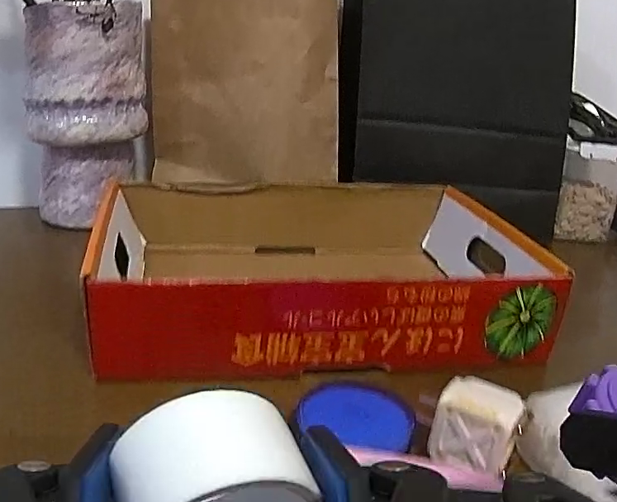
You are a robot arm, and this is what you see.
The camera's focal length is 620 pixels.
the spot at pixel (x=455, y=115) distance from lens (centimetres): 64
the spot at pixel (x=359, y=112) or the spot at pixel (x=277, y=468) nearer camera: spot at pixel (x=277, y=468)
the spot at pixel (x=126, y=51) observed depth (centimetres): 58
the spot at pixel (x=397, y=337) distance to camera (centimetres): 39
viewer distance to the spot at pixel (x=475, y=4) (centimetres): 61
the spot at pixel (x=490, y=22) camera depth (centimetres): 61
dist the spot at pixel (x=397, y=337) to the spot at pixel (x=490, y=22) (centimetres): 40
